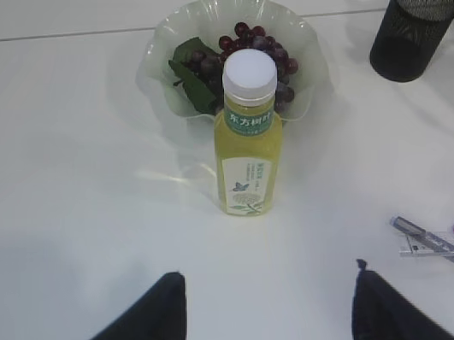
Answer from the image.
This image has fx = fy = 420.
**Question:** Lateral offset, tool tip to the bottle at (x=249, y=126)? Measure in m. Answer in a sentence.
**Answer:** The sideways correction needed to align the end effector with the bottle at (x=249, y=126) is 0.014 m left.

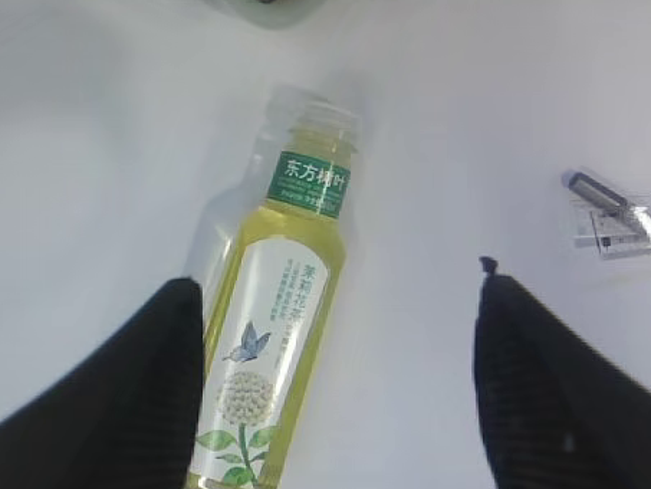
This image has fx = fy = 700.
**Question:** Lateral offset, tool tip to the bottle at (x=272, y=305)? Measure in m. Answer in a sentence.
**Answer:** The sideways correction needed to align the end effector with the bottle at (x=272, y=305) is 0.031 m left.

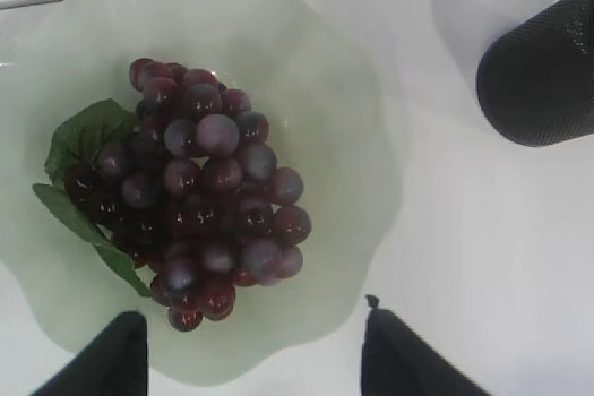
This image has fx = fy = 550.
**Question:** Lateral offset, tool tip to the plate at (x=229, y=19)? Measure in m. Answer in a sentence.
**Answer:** The sideways correction needed to align the end effector with the plate at (x=229, y=19) is 0.013 m left.

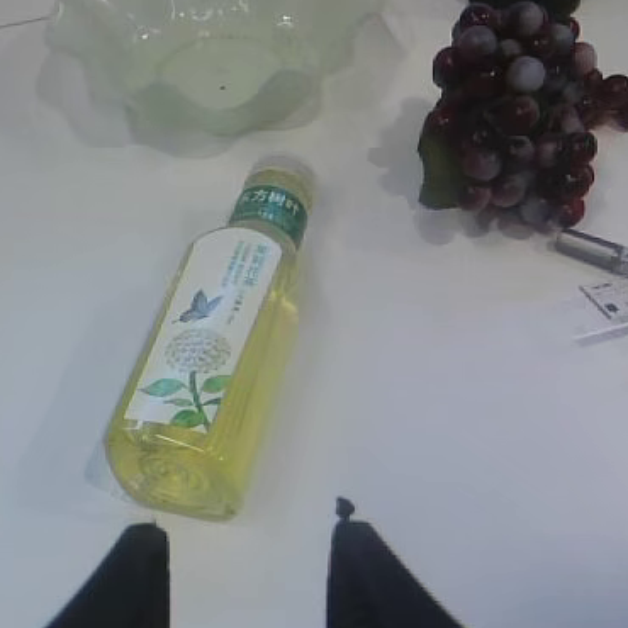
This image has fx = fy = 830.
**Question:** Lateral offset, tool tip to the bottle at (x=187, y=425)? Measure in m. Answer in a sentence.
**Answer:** The sideways correction needed to align the end effector with the bottle at (x=187, y=425) is 0.022 m left.

